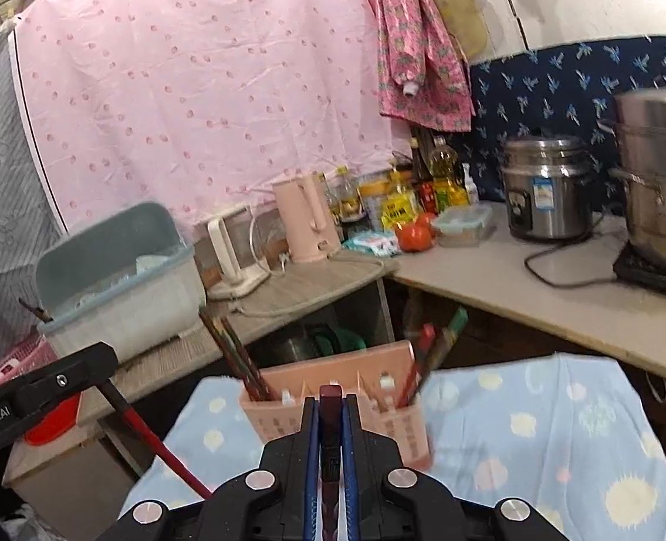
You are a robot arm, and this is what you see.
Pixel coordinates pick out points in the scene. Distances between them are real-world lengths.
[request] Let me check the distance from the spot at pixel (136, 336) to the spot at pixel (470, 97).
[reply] 1261 mm
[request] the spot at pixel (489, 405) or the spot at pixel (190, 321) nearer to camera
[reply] the spot at pixel (489, 405)
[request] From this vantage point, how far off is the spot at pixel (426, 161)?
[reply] 1175 mm
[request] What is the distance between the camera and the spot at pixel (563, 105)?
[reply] 836 mm
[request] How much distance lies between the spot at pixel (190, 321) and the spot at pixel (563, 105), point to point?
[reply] 1175 mm
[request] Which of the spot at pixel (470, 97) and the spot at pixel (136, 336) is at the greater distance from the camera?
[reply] the spot at pixel (470, 97)
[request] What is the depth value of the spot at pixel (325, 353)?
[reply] 986 mm
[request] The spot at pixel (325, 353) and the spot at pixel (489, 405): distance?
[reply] 610 mm
